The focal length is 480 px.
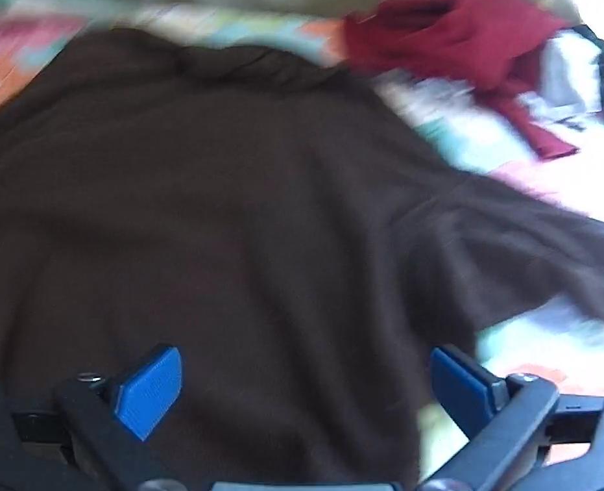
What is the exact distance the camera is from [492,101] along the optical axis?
0.49 metres

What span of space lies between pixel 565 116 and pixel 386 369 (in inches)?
17.41

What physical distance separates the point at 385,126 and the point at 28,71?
1.159 ft

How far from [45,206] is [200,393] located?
0.498ft

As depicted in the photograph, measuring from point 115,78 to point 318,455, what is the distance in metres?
0.34

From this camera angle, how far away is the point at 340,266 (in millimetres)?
265

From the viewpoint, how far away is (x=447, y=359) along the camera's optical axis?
12.8 cm

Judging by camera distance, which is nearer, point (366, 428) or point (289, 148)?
point (366, 428)

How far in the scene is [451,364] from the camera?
12.5 centimetres

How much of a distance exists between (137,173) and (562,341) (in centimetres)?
28.2

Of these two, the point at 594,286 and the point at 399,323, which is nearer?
the point at 399,323

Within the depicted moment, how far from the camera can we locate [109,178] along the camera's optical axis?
0.950 feet

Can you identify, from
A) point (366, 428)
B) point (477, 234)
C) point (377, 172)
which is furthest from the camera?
point (377, 172)

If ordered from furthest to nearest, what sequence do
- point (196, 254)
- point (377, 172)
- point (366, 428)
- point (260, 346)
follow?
point (377, 172), point (196, 254), point (260, 346), point (366, 428)

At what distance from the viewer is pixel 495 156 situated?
0.41 metres

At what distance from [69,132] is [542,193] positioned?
1.233ft

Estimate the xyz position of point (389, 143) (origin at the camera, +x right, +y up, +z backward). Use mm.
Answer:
(70, 82, -380)

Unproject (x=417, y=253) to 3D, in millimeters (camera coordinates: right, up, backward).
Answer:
(69, -5, -283)

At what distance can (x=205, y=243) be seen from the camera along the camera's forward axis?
0.27 meters

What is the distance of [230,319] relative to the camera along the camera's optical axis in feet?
0.76

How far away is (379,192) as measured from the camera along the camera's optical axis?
32.6 cm

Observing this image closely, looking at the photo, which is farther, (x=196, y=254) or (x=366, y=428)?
(x=196, y=254)

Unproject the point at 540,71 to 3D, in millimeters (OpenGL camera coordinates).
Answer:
(300, 217, -530)
